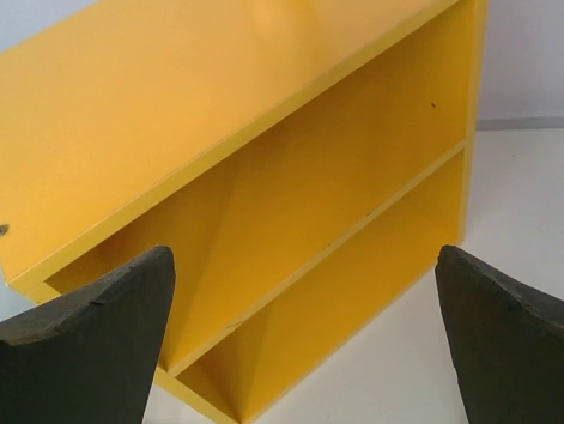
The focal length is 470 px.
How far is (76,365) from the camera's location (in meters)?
0.090

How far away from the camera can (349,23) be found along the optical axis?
29.7cm

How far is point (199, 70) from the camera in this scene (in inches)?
12.01

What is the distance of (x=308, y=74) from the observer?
275 millimetres

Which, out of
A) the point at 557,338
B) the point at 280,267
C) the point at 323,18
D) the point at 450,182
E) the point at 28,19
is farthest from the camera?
the point at 28,19

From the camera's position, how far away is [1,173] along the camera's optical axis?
0.289 meters

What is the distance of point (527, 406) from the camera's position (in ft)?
0.281

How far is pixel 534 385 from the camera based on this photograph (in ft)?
0.272

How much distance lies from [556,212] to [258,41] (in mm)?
450

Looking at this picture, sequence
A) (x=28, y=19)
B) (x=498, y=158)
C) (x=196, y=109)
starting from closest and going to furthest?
(x=196, y=109)
(x=498, y=158)
(x=28, y=19)

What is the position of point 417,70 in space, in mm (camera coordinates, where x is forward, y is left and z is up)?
(419, -124, 130)

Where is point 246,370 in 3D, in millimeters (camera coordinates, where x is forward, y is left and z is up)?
(533, 40, -178)

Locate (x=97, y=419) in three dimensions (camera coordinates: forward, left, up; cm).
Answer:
(9.9, 3.8, -4.3)

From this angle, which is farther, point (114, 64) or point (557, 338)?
point (114, 64)

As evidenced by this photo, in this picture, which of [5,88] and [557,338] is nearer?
[557,338]

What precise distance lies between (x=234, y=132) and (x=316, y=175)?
0.187 m

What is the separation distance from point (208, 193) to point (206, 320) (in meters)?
0.132

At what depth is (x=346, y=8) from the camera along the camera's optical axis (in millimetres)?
308

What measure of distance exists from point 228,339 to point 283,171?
0.229m

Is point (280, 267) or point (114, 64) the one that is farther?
point (280, 267)

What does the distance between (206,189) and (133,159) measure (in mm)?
195

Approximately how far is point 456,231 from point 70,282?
0.423m

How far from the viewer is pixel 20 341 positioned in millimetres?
80
